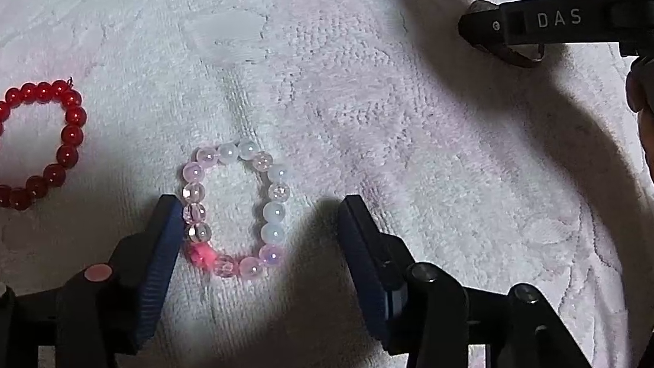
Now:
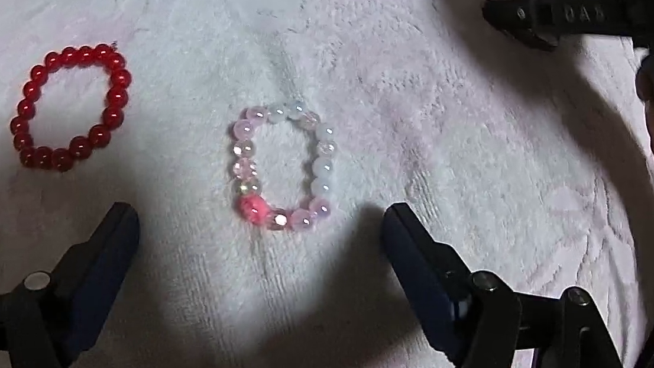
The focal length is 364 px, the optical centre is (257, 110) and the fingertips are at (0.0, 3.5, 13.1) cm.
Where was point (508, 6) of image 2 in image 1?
[482, 19]
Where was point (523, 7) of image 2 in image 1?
[498, 19]
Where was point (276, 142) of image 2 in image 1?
[228, 184]
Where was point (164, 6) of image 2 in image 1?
[121, 38]
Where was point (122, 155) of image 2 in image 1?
[76, 196]
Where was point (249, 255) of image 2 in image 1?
[199, 299]
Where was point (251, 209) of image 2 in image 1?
[197, 257]
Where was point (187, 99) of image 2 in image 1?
[140, 138]
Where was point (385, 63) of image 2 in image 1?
[348, 93]
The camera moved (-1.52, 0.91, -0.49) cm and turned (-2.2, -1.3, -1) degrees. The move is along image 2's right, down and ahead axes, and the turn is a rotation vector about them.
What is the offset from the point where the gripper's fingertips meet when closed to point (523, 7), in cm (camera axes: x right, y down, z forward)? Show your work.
In image 1: (498, 19)
Lens distortion: too large to triangulate
Depth ≈ 15.2 cm
Right of the camera ≈ 14.4 cm
Down from the camera ≈ -5.6 cm
From the fingertips = (right, down, depth) − fingertips = (14.4, -5.6, 15.2) − (0.0, 3.5, 13.1) = (14.4, -9.1, 2.1) cm
Would closing now pinch that exact spot? no
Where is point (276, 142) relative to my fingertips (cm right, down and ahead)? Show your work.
In image 1: (228, 184)
Lens distortion: small
Without the rotation = (228, 184) rotated by (2.2, 1.3, 1) degrees = (235, 169)
Disparity in x = 235 − 276 = -41 px
Pixels from centre = 235 − 257 = -22 px
Depth = (focal length × move right − pixels from centre × move ahead) ÷ disparity = (364 × (-1.52) − (-22) × (-0.49)) ÷ (-41) = (-553.28 − 10.78) ÷ (-41) = -564.06 ÷ (-41) = 13.8 cm
Right of the camera = (x − centre x) × depth ÷ focal length = (276 − 257) × 13.8 ÷ 364 = 0.7 cm
Down from the camera = (y − centre y) × depth ÷ focal length = (142 − 110) × 13.8 ÷ 364 = 1.2 cm
From the fingertips = (right, down, depth) − fingertips = (0.7, 1.2, 13.8) − (0.0, 3.5, 13.1) = (0.7, -2.3, 0.7) cm
Would closing now pinch that exact spot? no
